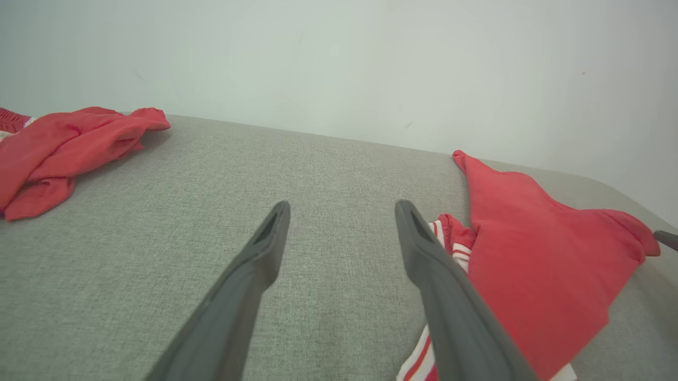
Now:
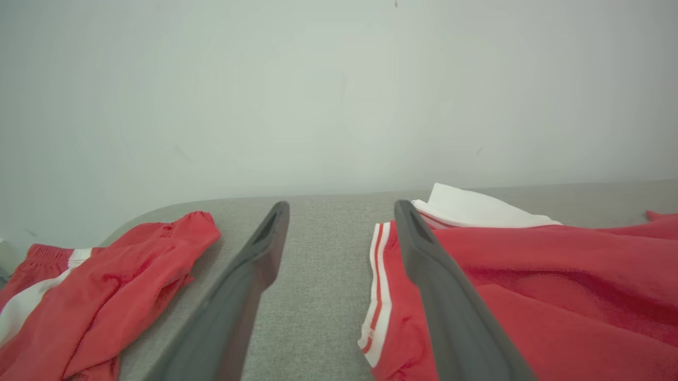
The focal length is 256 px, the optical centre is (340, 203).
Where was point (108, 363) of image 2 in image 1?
[66, 179]
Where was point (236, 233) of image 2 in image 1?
[183, 131]
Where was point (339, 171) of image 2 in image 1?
[287, 117]
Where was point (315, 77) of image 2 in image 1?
[276, 25]
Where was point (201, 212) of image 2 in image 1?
[155, 109]
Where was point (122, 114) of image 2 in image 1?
[84, 22]
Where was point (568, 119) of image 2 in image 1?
[478, 107]
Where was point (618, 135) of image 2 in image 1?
[515, 128]
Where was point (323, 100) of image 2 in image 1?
[281, 48]
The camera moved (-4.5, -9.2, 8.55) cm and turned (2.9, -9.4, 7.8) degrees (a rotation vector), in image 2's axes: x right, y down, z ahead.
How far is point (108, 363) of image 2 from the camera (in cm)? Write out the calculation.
Same point in image 1: (66, 179)
Lens distortion: too large to triangulate
Depth ≈ 17.1 cm
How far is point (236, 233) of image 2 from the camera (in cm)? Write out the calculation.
Same point in image 1: (183, 131)
Lens distortion: small
Without the rotation = (183, 131) rotated by (-2.9, 9.4, -7.8) degrees = (231, 167)
Shift in y = 167 - 233 = -66 px
Pixels from centre = 167 - 203 = -36 px
Depth = (focal length × move down - pixels from centre × move ahead) / shift = (256 × (-9.2) - (-36) × 8.55) / (-66) = (-2355.2 - (-307.8)) / (-66) = -2047.4 / (-66) = 31.0 cm
